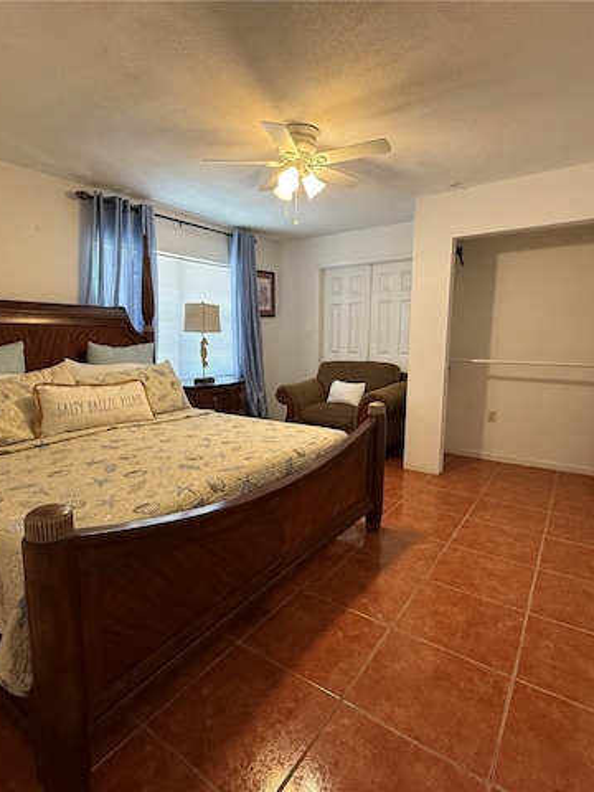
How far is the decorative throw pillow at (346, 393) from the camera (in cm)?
419.5
